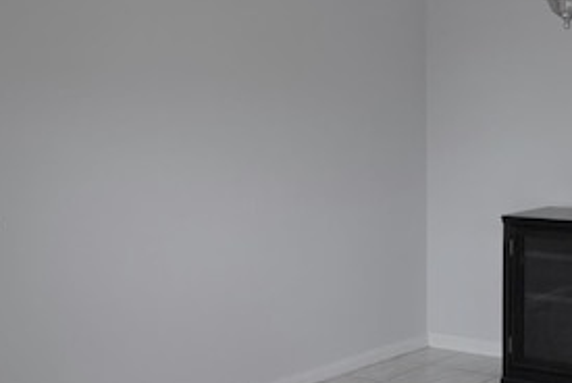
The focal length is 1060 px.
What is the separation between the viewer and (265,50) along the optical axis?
15.5ft

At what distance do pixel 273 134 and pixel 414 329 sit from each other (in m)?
1.55

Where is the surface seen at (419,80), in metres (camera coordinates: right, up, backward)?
(0.71, 0.60, -5.62)

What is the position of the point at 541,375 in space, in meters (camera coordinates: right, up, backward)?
(1.18, -0.85, -4.76)

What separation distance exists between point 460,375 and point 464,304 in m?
0.54

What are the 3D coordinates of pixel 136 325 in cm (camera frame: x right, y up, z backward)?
(-59, -54, -428)

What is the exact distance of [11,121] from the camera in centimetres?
383

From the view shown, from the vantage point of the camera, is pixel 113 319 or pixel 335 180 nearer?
pixel 113 319

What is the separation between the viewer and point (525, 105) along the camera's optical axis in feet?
17.3

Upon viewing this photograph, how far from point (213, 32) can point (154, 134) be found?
0.53 m

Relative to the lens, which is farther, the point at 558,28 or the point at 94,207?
the point at 558,28

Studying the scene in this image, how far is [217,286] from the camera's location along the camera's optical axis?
180 inches

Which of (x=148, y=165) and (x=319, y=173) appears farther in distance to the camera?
(x=319, y=173)

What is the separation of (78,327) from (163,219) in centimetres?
56

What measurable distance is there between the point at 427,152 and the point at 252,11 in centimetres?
148

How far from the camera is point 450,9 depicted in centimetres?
552

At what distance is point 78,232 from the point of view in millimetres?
4059

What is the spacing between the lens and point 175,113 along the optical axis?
172 inches

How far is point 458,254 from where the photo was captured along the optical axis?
561 cm

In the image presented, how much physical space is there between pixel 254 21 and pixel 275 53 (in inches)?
7.4

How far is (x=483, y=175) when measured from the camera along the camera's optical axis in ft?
17.9
